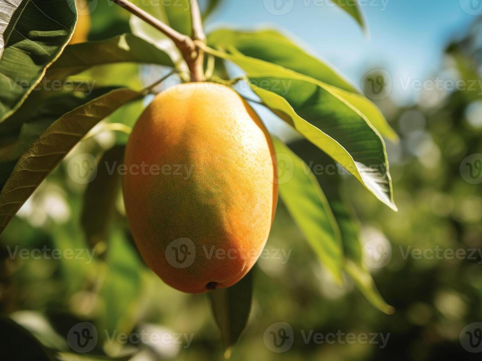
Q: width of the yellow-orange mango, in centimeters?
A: roughly 8.1 centimetres
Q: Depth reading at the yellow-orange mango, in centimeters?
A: roughly 24.1 centimetres
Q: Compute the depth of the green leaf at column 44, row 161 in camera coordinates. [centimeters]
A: roughly 24.5 centimetres
